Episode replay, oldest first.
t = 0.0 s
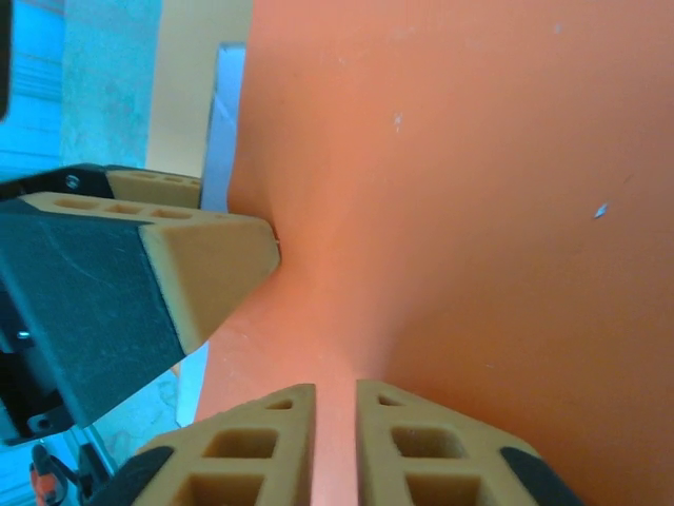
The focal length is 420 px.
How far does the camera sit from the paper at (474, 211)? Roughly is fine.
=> About 8 cm from the camera.
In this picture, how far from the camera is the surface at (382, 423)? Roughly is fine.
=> 7 cm or so.
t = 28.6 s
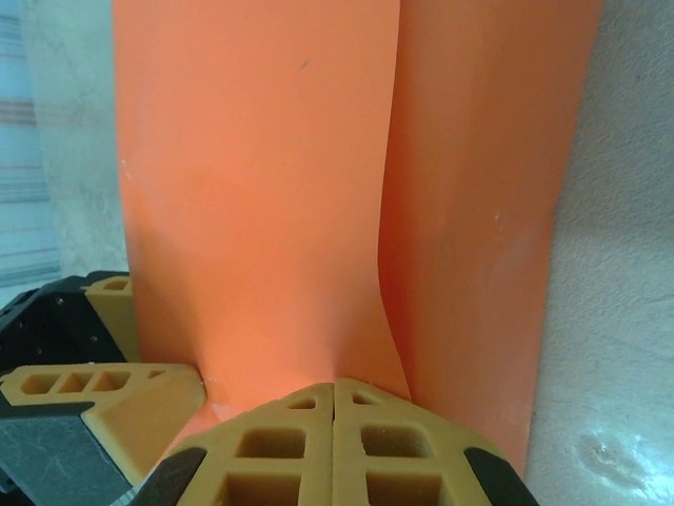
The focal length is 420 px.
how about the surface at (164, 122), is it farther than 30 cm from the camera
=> No
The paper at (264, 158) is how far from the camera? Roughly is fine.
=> Somewhere near 11 cm.
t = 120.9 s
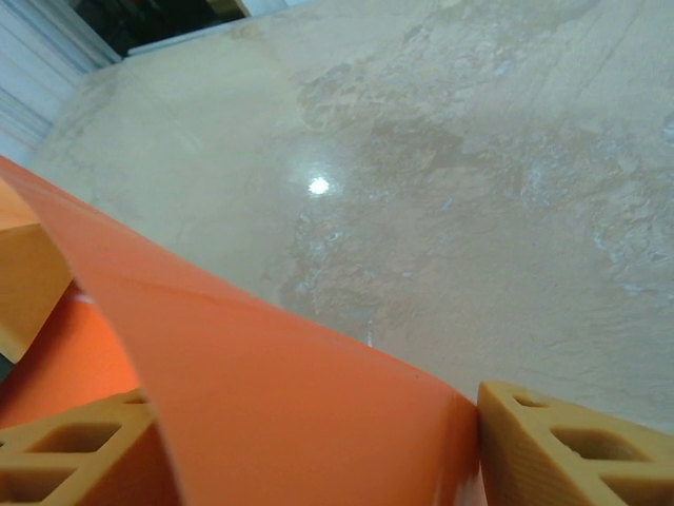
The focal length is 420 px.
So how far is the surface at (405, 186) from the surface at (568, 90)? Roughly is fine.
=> It's about 12 cm.
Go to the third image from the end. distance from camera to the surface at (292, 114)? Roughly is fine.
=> The surface at (292, 114) sits about 11 cm away.
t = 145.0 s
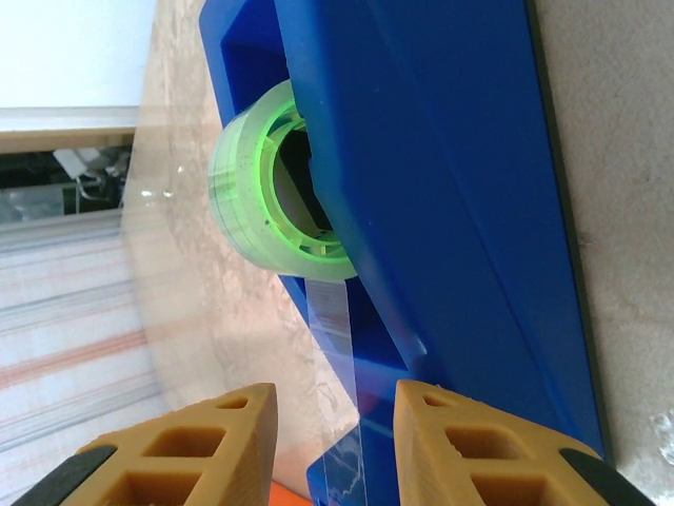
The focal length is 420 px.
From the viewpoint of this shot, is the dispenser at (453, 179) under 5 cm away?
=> No
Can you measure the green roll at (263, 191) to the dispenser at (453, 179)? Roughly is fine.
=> roughly 4 cm
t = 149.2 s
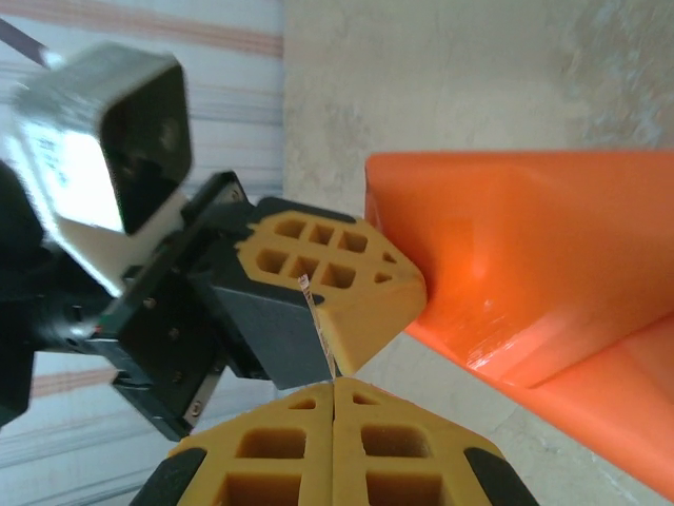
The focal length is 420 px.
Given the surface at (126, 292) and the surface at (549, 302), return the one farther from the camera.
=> The surface at (126, 292) is farther.
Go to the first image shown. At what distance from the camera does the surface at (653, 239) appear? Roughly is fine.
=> Its depth is about 6 cm.
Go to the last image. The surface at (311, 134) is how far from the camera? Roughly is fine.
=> It's 58 cm away.
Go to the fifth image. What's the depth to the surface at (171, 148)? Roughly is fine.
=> Maybe 13 cm.
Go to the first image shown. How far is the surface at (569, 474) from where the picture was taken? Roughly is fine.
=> Depth: 7 cm.
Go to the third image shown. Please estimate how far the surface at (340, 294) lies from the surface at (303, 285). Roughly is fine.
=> Estimated: 3 cm.
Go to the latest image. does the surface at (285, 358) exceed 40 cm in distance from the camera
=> No
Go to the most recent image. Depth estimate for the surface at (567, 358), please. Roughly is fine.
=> Somewhere near 10 cm.
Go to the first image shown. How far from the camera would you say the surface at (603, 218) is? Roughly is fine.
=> Around 7 cm.
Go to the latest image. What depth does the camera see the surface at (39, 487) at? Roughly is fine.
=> Depth: 64 cm.
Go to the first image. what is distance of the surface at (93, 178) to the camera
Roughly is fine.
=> It's roughly 16 cm from the lens.
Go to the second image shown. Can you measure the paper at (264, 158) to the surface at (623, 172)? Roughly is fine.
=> ~9 cm
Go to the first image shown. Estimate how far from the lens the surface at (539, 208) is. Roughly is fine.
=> That's 7 cm.
